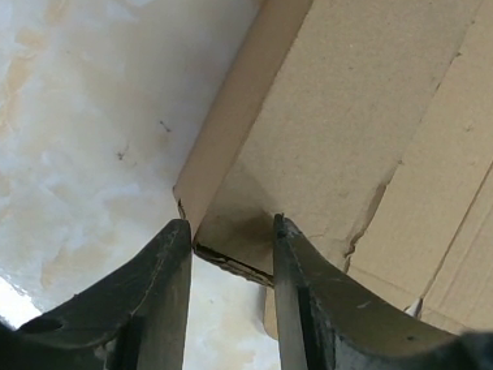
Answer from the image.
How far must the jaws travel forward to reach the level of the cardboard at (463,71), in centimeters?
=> Roughly 11.4 centimeters ahead of the tips.
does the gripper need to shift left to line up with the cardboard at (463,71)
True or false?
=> false
